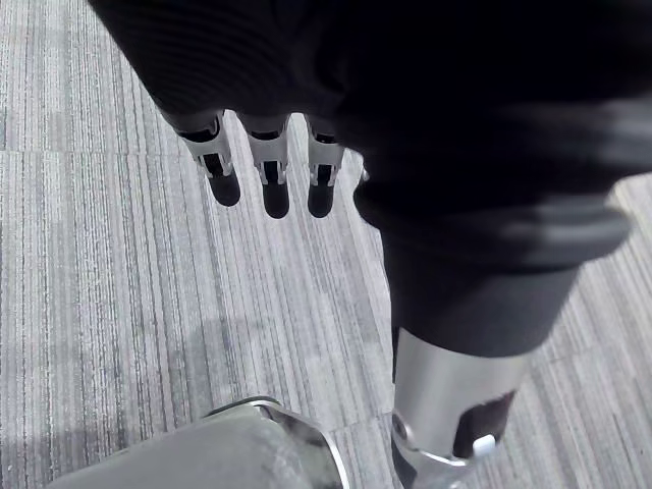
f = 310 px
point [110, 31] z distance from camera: 0.063 metres
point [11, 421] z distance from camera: 0.309 metres
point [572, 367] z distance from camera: 0.626 metres
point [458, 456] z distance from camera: 0.085 metres
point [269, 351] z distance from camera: 0.417 metres
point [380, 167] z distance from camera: 0.061 metres
